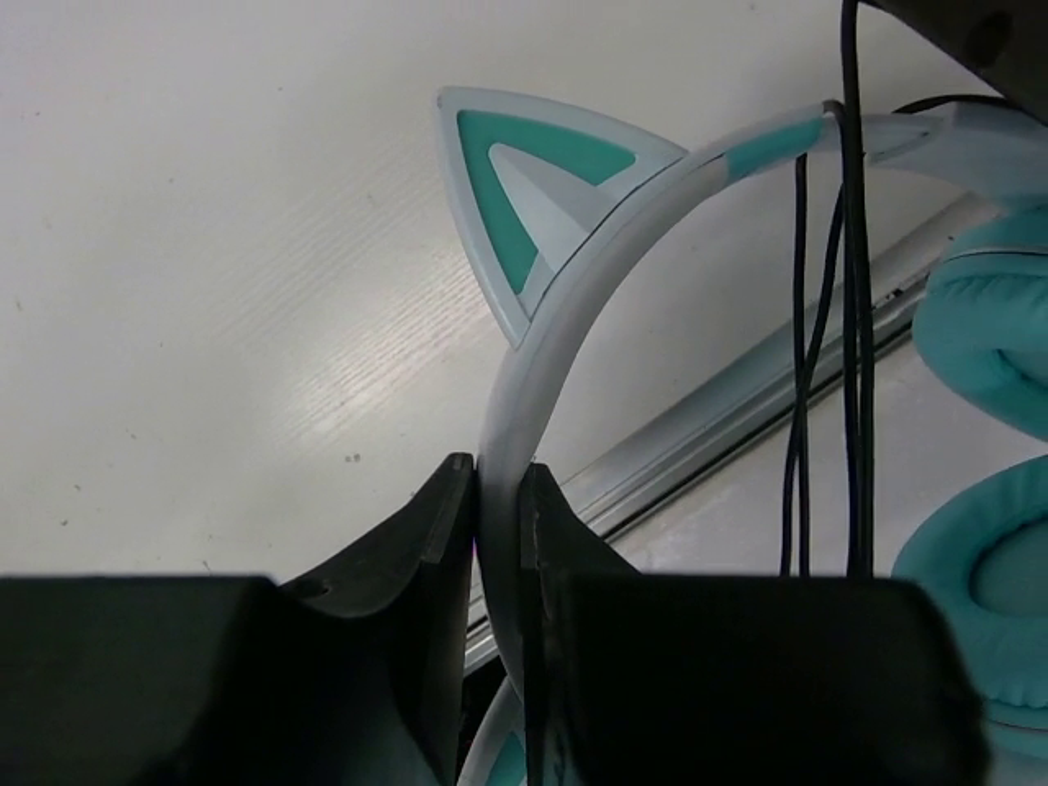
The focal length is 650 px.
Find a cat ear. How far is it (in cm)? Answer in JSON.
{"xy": [536, 167], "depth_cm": 12.5}
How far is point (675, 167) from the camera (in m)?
0.13
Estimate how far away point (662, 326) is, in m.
0.34
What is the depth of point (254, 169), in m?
0.34
